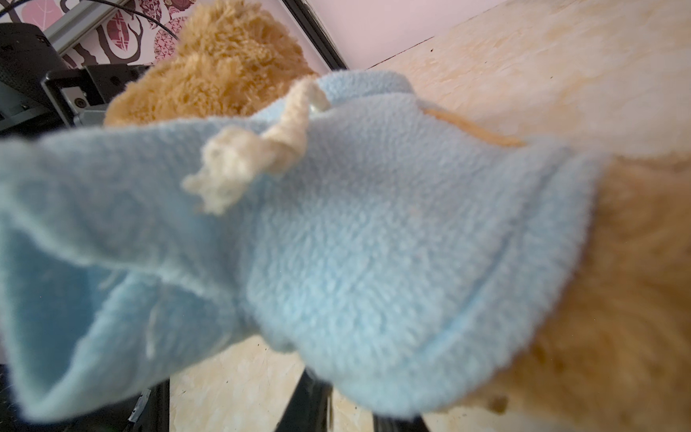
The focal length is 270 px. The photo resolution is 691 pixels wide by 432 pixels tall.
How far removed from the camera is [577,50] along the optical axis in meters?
0.242

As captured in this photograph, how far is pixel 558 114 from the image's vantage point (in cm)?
21.4

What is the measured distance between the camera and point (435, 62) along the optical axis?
433mm

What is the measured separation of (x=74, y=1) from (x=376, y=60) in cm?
63.4

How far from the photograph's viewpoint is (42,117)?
0.699 ft

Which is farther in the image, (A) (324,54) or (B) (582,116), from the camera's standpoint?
(A) (324,54)

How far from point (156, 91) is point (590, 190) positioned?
17.7 centimetres

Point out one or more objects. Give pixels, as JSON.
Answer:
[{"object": "cream drawstring", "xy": [258, 152]}, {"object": "light-blue shirt", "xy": [349, 247]}]

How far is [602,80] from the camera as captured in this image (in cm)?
20.5

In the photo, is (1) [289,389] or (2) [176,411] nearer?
(1) [289,389]

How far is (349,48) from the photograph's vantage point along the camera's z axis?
0.726m

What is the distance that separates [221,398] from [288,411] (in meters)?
0.278

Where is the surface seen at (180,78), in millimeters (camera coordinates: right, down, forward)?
(-83, -65, 133)

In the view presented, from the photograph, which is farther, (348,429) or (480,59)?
(480,59)

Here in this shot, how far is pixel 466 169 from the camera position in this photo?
0.060m

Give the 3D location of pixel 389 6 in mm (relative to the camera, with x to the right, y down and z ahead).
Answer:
(97, -430, 567)

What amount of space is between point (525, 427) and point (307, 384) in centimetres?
11.8

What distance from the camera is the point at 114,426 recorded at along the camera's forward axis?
1.112 ft
